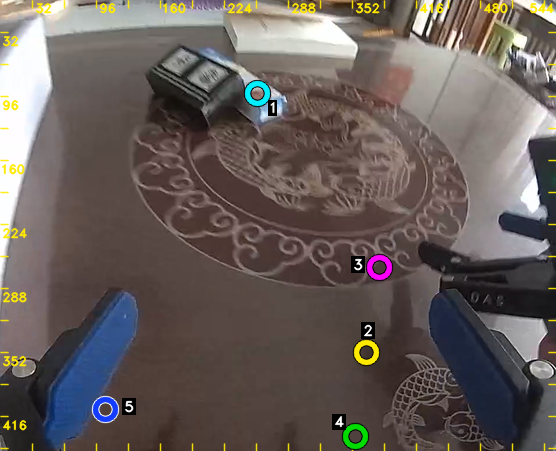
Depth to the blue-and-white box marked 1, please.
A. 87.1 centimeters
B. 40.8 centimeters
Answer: B
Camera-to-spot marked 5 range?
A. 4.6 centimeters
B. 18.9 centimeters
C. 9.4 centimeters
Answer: B
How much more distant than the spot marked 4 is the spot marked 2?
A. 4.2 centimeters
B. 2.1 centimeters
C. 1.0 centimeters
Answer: A
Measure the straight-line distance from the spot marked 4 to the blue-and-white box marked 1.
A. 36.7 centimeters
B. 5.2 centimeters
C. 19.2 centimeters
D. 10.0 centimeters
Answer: A
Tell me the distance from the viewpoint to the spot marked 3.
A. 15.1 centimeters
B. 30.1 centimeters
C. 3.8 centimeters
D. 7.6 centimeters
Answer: B
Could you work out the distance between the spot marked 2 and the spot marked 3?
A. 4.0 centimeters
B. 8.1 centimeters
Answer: B
